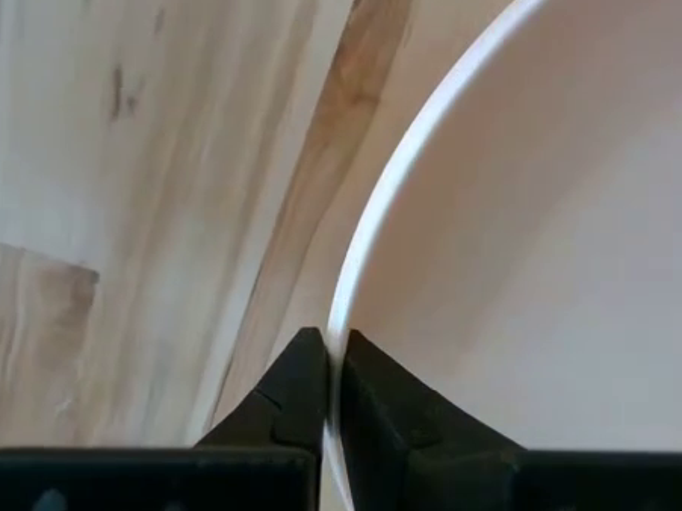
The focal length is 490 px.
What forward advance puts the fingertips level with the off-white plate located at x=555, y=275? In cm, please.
1.4 cm
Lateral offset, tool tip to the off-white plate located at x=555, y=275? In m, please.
right: 0.055 m
